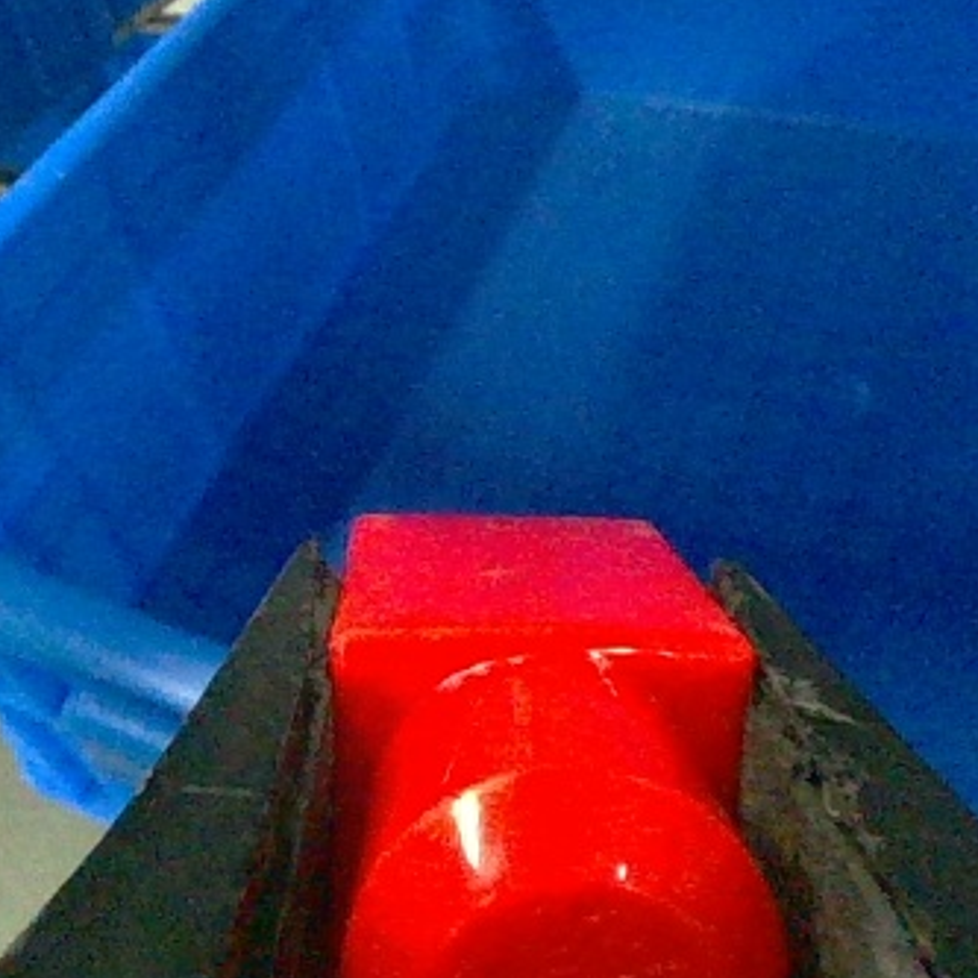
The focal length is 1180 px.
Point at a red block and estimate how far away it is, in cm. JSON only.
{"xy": [544, 662], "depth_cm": 8.3}
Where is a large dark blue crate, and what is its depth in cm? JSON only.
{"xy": [832, 265], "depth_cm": 51.7}
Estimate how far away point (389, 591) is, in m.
0.09
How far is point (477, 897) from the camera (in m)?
0.07
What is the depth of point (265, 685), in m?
0.08
